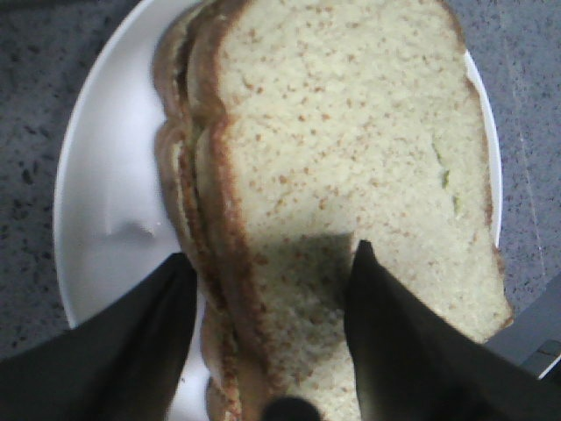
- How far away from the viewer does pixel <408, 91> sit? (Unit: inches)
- 5.5 in.
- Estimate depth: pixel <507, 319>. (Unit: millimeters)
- Close to 173 mm.
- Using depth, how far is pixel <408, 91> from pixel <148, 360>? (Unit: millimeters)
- roughly 108 mm
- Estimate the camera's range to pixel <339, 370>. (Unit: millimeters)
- About 131 mm from the camera.
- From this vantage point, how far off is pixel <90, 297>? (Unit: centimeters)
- It's about 11.9 cm away.
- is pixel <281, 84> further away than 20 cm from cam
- no
